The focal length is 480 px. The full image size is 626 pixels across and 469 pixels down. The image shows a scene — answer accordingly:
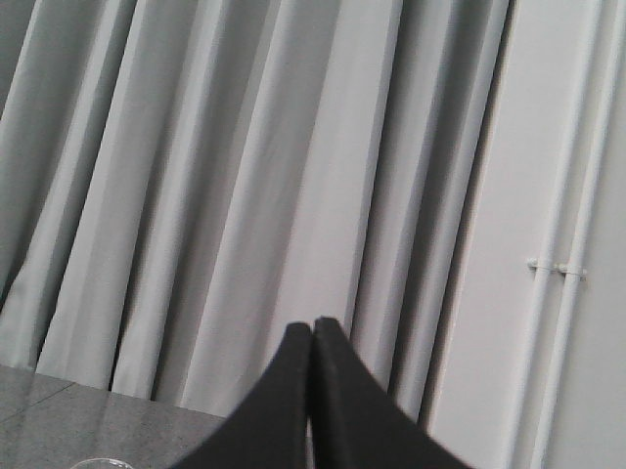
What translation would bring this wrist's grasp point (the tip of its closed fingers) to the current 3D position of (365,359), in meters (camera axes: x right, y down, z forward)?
(0.078, 0.187, 0.659)

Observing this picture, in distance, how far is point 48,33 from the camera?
802 mm

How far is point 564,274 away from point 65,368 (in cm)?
81.3

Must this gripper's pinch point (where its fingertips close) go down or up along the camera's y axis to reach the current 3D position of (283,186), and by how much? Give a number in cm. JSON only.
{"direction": "up", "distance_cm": 9.6}

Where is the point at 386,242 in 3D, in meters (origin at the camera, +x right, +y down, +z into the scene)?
(0.116, 0.031, 0.790)

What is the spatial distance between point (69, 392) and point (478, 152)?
0.76 meters

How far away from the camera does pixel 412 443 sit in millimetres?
67

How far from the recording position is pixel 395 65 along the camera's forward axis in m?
0.81

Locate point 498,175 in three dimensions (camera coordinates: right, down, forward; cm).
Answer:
(30.4, -8.2, 80.6)

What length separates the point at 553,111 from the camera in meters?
0.80

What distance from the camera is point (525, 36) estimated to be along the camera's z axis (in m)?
0.82

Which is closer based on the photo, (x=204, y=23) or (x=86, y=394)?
(x=86, y=394)

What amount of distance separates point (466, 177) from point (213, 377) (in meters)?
0.53

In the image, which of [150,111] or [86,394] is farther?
[150,111]

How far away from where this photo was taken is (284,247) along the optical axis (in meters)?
0.81

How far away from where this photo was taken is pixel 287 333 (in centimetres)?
10.5

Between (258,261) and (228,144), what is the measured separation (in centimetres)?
21.0

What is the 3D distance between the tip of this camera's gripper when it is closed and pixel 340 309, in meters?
0.66

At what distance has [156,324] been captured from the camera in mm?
769

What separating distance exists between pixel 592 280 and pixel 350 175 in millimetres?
426

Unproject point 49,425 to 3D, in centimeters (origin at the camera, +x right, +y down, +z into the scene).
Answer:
(-33.5, 25.3, 60.6)

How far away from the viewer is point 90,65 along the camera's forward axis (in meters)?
0.80

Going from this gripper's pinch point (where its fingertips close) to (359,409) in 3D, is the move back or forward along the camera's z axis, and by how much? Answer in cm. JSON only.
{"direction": "back", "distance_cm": 4.1}

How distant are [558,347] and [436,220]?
0.886ft
